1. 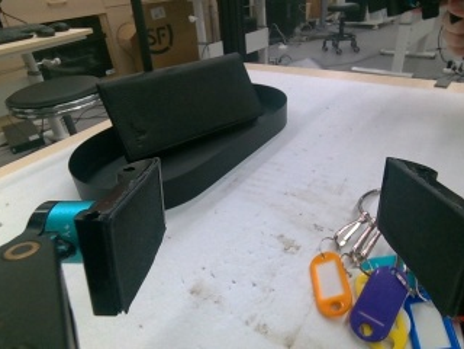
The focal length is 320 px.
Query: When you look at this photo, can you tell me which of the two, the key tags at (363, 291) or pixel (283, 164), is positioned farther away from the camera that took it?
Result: pixel (283, 164)
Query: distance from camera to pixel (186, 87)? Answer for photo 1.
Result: 38.1 centimeters
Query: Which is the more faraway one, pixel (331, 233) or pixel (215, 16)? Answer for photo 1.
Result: pixel (215, 16)
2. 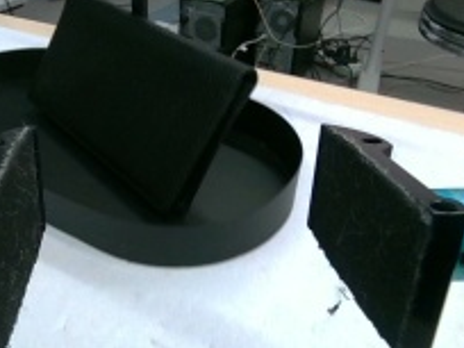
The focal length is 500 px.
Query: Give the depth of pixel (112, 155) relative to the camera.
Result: 31.2 centimeters
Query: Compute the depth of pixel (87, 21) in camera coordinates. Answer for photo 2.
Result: 34.3 centimeters
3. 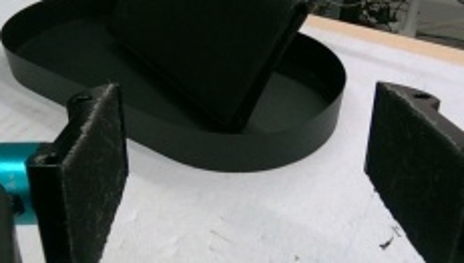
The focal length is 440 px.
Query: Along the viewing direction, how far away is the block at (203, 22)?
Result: 31.3 centimeters
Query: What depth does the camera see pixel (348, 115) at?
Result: 31.9 centimeters
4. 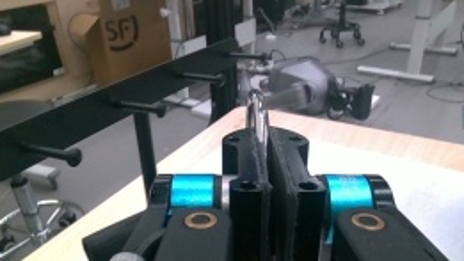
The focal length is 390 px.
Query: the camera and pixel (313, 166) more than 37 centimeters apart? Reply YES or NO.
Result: YES
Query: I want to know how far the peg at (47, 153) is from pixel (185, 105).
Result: 214.5 centimeters
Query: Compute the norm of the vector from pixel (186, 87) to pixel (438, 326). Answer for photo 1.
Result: 33.0 centimeters
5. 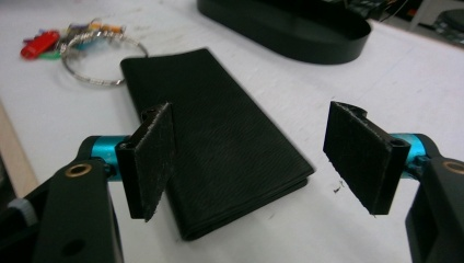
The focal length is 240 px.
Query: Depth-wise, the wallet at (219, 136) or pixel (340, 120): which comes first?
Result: pixel (340, 120)
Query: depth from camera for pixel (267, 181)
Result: 15.1 centimeters
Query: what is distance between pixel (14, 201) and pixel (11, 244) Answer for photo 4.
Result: 33.1 centimeters
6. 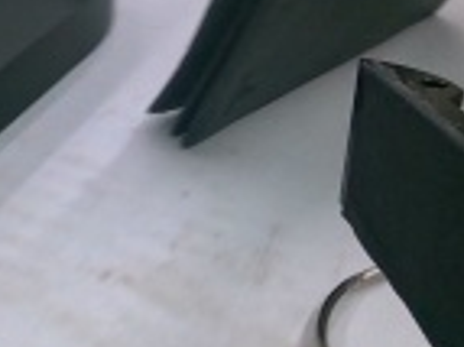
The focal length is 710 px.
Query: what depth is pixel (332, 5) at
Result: 27.5 centimeters
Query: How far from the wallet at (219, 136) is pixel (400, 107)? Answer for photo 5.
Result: 19.7 centimeters
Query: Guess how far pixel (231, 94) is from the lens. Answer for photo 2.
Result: 26.8 centimeters
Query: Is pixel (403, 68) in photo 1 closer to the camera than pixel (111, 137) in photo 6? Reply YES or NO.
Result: NO
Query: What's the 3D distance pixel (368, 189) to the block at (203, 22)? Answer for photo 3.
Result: 15.9 centimeters
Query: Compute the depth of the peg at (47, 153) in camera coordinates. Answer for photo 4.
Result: 18.8 centimeters
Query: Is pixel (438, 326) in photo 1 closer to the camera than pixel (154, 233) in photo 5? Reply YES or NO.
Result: NO
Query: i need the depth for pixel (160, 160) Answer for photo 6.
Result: 26.9 centimeters
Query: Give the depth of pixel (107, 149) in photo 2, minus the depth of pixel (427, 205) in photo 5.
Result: 25.1 centimeters
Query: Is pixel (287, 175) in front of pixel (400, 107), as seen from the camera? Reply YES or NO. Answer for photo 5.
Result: YES
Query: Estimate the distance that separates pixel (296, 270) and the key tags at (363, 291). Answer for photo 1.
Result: 4.7 centimeters
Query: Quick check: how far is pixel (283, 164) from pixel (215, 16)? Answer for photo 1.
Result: 231.9 centimeters
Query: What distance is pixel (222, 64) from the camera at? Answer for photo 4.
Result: 34.2 centimeters
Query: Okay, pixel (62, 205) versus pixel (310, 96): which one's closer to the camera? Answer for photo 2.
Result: pixel (62, 205)
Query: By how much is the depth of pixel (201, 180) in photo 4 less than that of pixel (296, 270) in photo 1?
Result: 12.6 centimeters
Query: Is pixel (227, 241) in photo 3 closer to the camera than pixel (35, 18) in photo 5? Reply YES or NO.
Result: YES
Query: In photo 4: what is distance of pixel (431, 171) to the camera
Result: 48.6 centimeters
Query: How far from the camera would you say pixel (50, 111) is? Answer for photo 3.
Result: 31.6 centimeters
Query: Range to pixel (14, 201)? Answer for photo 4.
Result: 156.0 centimeters
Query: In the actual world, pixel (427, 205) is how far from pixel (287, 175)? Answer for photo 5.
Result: 9.3 centimeters
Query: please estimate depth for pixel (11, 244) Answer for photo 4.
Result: 127.7 centimeters
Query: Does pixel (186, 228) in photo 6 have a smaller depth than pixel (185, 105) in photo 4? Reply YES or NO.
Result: YES
